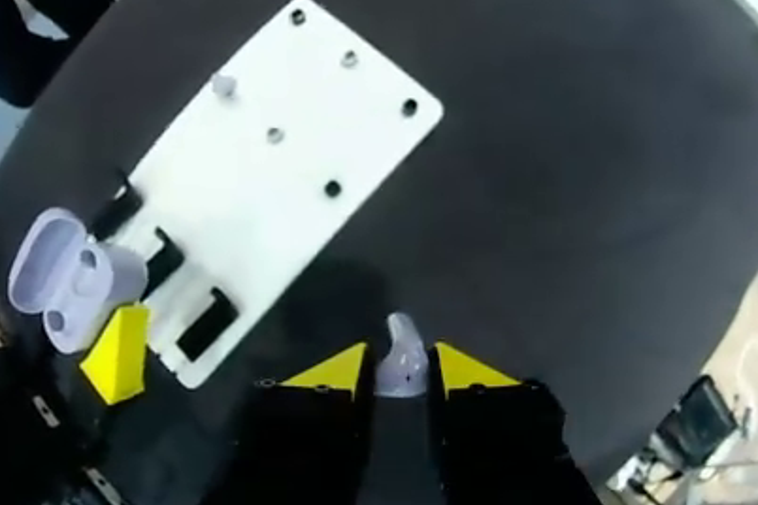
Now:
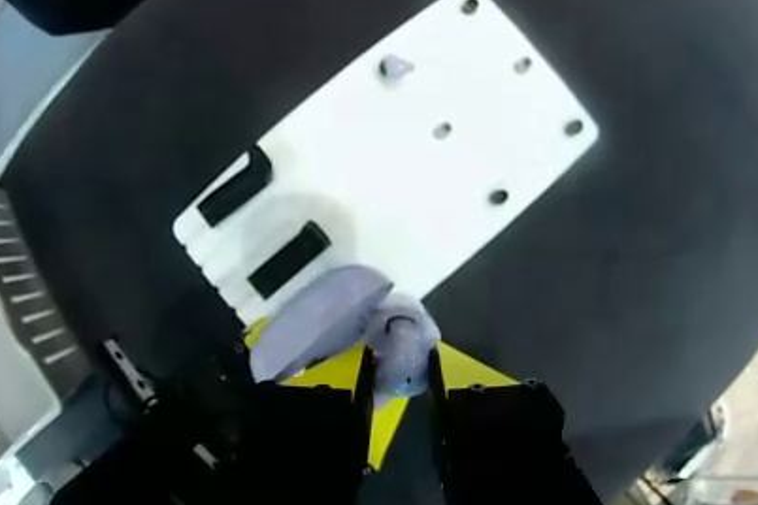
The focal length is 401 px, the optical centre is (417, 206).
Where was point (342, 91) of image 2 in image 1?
[193, 117]
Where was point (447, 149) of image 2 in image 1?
[281, 153]
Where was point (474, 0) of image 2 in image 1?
[299, 12]
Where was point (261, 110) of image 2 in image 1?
[136, 145]
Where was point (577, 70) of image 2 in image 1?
[415, 52]
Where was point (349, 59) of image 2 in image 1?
[199, 87]
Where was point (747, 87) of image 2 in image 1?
[643, 31]
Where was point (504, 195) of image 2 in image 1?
[336, 185]
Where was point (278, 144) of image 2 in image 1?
[146, 173]
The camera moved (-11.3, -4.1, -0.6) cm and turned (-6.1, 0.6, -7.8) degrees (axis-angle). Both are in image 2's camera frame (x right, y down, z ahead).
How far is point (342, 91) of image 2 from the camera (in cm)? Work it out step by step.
In image 1: (193, 117)
Lens distortion: too large to triangulate
Depth ~ 26.8 cm
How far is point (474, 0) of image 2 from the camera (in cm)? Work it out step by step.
In image 1: (299, 12)
Lens distortion: too large to triangulate
Depth ~ 27.1 cm
